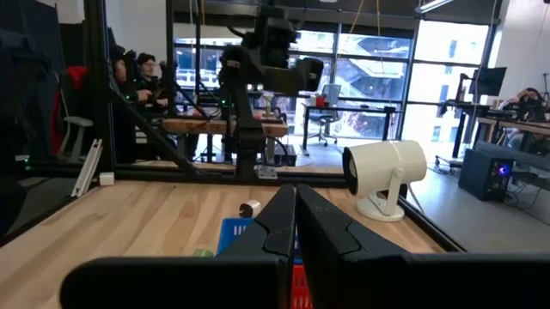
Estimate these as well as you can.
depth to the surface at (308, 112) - 4.3m
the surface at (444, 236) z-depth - 0.5m
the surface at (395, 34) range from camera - 4.2m
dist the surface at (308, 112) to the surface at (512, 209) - 2.7m
